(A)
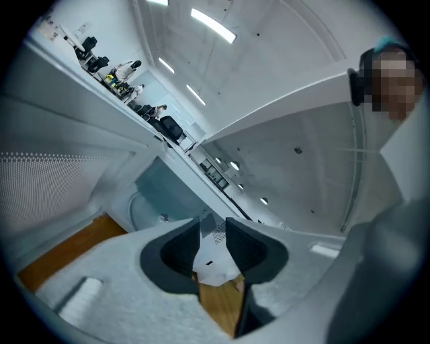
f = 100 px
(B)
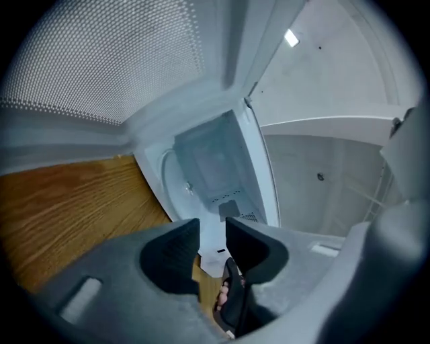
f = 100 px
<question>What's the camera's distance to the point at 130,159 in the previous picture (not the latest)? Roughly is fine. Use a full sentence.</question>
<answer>The distance from the camera to the point at 130,159 in the previous picture (not the latest) is 13 cm.</answer>
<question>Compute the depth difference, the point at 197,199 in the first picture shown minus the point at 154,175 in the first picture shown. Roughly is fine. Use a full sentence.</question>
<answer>Relative to the camera, the point at 197,199 in the first picture shown is deeper than the point at 154,175 in the first picture shown by 8 cm.</answer>
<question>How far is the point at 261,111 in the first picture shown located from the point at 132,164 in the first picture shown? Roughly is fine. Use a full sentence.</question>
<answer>Between the point at 261,111 in the first picture shown and the point at 132,164 in the first picture shown, the distance is 159 cm.</answer>
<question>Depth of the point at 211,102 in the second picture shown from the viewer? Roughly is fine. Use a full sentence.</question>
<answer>Relative to the camera, the point at 211,102 in the second picture shown sits at a depth of 12 cm.</answer>
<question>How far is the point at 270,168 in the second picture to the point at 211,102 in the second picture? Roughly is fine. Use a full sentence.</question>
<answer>The point at 211,102 in the second picture lies at a distance from the point at 270,168 in the second picture of about 16 cm.</answer>
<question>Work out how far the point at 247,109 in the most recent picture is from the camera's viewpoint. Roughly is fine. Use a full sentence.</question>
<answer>Along the camera's viewing axis, the point at 247,109 in the most recent picture is 15 cm out.</answer>
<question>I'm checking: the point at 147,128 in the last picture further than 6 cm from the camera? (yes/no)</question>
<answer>Yes</answer>
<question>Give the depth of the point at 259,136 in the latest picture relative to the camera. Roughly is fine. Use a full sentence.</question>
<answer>From the lens, the point at 259,136 in the latest picture is about 17 cm away.</answer>
